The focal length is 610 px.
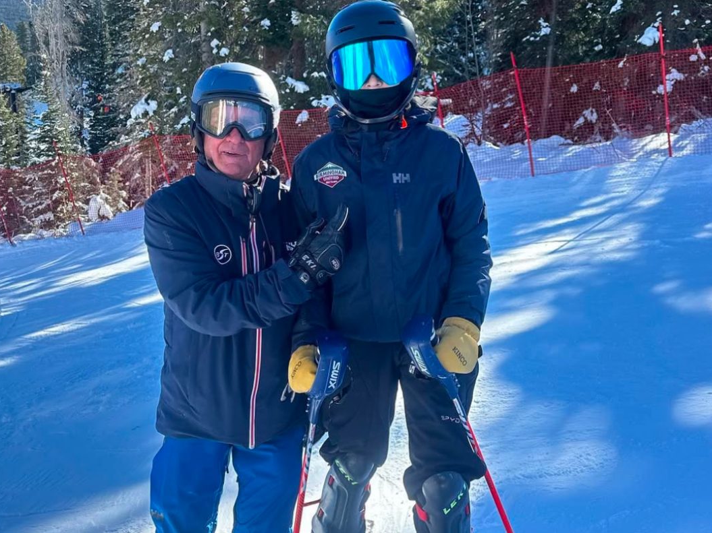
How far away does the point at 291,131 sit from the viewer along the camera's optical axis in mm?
13010

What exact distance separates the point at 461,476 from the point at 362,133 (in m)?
1.08

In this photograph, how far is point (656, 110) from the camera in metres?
13.2

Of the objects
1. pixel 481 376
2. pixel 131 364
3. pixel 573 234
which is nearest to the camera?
pixel 481 376

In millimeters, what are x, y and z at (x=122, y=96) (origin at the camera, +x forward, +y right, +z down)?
(16801, -6522, -4751)

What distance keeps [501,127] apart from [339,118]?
13500 mm

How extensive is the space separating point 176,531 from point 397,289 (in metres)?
1.03

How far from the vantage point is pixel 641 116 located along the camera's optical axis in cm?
1337

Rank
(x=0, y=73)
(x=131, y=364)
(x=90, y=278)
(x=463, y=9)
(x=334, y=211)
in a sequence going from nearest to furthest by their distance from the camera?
(x=334, y=211) < (x=131, y=364) < (x=90, y=278) < (x=0, y=73) < (x=463, y=9)

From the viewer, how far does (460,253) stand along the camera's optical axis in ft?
6.23

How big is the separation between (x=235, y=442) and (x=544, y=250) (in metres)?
4.56

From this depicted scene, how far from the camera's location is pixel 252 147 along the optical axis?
6.56 feet

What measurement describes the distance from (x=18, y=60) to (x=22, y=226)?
547 centimetres

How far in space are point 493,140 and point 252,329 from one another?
45.1ft

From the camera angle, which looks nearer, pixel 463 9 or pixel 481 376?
pixel 481 376

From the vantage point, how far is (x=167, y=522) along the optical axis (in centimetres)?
190

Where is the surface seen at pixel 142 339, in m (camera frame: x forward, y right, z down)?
(5.02, -1.78, 0.61)

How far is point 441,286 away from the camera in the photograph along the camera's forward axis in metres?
1.91

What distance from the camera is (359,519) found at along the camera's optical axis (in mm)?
1990

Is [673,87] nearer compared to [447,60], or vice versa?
[673,87]

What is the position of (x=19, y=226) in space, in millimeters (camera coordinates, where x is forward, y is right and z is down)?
(14568, -8183, -970)

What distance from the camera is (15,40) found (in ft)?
26.7

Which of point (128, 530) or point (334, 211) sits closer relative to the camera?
point (334, 211)
